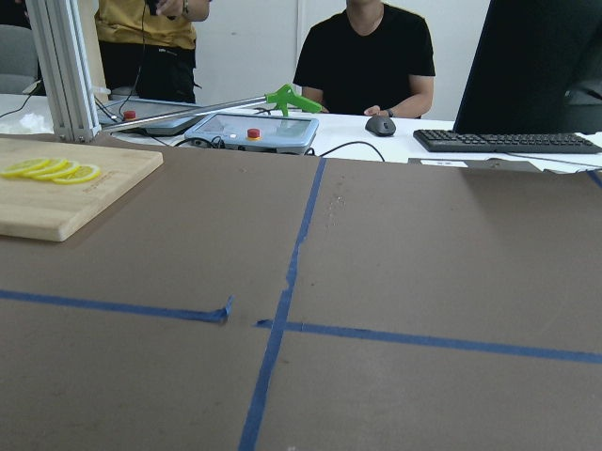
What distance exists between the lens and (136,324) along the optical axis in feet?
1.112

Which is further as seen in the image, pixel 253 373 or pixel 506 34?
pixel 506 34

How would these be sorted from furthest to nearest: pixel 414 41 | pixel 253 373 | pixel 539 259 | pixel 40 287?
pixel 414 41, pixel 539 259, pixel 40 287, pixel 253 373

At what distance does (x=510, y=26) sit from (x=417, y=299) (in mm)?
477

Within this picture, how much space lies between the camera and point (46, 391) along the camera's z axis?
0.281 m

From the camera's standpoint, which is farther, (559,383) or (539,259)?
(539,259)

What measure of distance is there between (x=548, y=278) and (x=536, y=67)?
1.353 ft

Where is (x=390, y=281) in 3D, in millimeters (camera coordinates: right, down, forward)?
(82, 53, 402)

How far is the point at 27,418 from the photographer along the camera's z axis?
262 millimetres

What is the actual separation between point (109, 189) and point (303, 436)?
0.386 metres

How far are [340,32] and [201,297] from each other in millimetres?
1384

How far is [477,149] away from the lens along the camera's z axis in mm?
1065

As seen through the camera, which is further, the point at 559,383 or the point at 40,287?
the point at 40,287

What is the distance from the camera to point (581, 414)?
0.918 feet

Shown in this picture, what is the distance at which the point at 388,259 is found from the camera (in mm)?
435

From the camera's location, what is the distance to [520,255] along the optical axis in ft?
1.485

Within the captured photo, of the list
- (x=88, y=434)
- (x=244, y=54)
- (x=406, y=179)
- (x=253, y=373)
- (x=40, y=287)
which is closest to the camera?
(x=88, y=434)

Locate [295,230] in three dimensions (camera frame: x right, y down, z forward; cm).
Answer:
(-0.7, 0.7, 48.0)

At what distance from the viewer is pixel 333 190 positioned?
58.1cm

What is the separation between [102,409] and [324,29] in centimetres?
152.8

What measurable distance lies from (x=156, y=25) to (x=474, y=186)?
4.939 feet

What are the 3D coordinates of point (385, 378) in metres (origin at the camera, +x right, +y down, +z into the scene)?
(0.058, 0.107, 0.301)

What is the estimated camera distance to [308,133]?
1.053 meters
